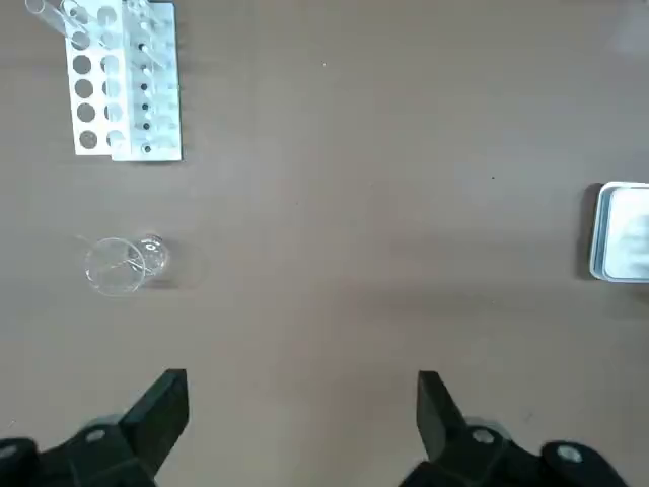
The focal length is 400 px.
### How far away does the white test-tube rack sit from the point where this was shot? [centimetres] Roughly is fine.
About 48 centimeters.

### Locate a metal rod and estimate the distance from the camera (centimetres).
Not in frame.

